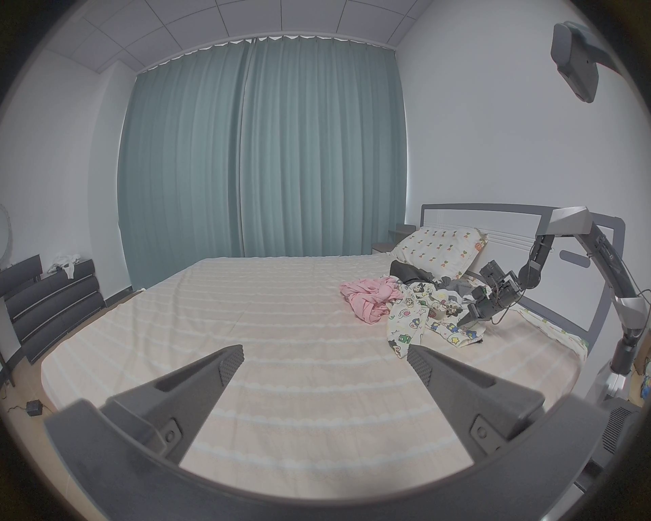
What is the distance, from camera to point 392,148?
1575 millimetres

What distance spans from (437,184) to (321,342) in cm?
147.2

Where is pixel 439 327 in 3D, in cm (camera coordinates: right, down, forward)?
(35.4, 20.8, 46.1)

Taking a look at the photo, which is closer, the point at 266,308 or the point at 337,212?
the point at 266,308

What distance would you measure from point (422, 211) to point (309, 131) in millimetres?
1282

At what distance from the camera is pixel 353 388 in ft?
1.031

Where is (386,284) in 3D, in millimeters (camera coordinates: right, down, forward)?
(230, 90, 628)

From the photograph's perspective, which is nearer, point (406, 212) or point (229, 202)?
point (229, 202)

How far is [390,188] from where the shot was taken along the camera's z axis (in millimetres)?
1701

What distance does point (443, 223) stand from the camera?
1.177 meters

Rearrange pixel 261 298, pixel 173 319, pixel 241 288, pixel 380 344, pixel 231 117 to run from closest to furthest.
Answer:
pixel 380 344, pixel 173 319, pixel 261 298, pixel 241 288, pixel 231 117

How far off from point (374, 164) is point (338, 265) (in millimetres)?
1148

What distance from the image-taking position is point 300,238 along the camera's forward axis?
5.410ft

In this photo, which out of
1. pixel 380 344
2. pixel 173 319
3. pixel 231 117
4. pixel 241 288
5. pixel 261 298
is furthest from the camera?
pixel 231 117

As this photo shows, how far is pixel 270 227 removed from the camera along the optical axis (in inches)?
62.87

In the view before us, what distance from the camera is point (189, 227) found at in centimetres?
147.1

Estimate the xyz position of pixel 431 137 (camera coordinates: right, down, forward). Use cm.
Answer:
(91.9, -104.7, 116.9)

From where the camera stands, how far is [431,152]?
1214 mm

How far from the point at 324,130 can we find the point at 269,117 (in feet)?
1.783

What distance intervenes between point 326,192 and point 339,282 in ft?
3.347

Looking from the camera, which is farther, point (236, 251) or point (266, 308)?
point (236, 251)

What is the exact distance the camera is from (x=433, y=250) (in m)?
1.034

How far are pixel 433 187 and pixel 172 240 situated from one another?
2552 millimetres
